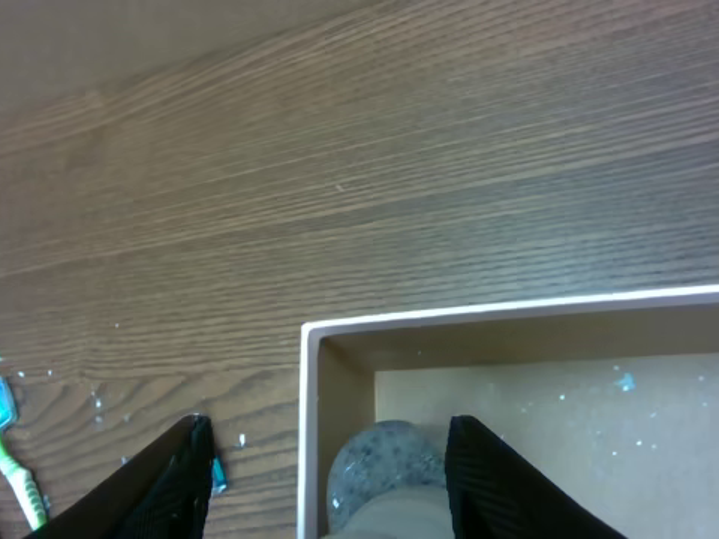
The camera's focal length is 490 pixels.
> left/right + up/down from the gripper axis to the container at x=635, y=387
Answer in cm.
Right by 14.1 centimeters and down by 6.8 centimeters
